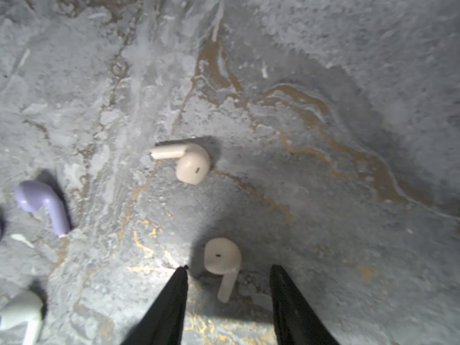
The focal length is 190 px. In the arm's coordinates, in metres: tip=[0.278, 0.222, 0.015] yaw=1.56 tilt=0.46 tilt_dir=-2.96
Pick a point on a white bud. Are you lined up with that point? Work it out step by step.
White bud: at (21, 310)
Spot straight below the gripper: (227, 277)
Offset right in the image ≈ -0.108 m
Offset up in the image ≈ -0.019 m
Image right, in the arm's axes = (cos(yaw), sin(yaw)) = (cos(1.56), sin(1.56)) = (0.011, 1.000)
Image up, in the arm's axes = (-sin(yaw), cos(yaw)) = (-1.000, 0.011)
Move = offset right × image right + offset up × image up = -0.108 × (0.011, 1.000) + (-0.019) × (-1.000, 0.011) = (0.018, -0.108) m
Target = tip + move = (0.278, 0.222) + (0.018, -0.108) = (0.296, 0.114) m
Distance to move = √(0.018² + (-0.108)²) = 0.109 m
Lined up (within 0.02 m)? 0.109 ≥ 0.02, so no
